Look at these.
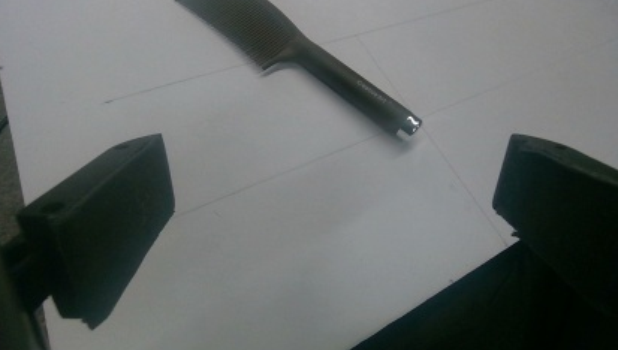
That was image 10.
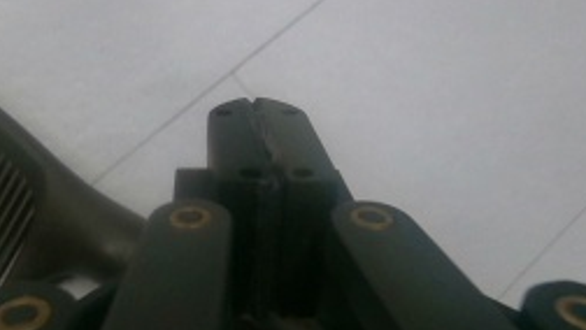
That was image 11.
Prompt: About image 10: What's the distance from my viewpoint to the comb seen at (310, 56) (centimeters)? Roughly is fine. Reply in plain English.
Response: Around 24 cm.

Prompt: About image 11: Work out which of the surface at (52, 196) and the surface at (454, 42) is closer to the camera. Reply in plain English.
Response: the surface at (52, 196)

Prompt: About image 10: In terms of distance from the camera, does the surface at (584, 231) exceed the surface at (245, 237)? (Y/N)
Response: N.

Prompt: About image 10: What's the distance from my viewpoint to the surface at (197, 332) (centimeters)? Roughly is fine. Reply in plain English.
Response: That's 16 cm.

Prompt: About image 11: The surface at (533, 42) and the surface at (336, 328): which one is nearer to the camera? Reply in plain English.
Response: The surface at (336, 328) is closer to the camera.

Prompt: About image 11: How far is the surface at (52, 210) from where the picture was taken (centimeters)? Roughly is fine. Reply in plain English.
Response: 11 cm from the camera.

